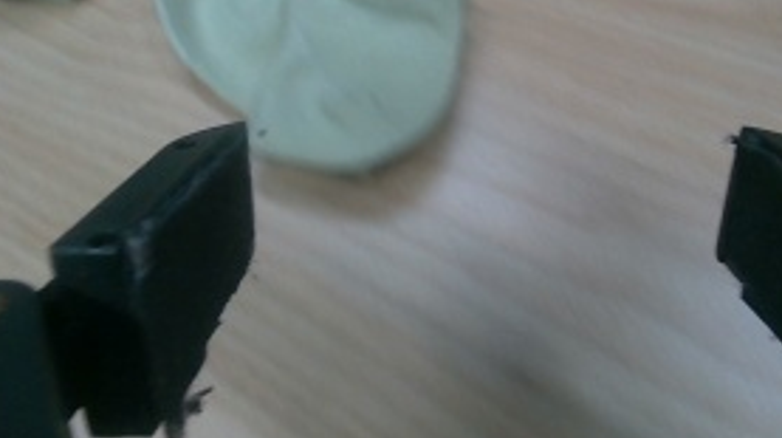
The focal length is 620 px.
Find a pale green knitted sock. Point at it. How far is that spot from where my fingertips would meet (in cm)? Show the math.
Where the fingertips would meet: at (473, 168), depth ≈ 11.2 cm
Pale green knitted sock: at (311, 15), depth ≈ 18.8 cm
Ahead = object depth - fingertip depth = 18.8 - 11.2 = 7.6 cm
Right of the fingertips ≈ -4.4 cm
Down from the fingertips ≈ -4.2 cm
Total distance = √(ahead² + right² + down²) = √(7.6² + (-4.4)² + (-4.2)²) = 9.7 cm
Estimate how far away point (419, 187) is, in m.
0.17
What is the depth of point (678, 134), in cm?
16.9
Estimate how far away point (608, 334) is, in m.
0.14
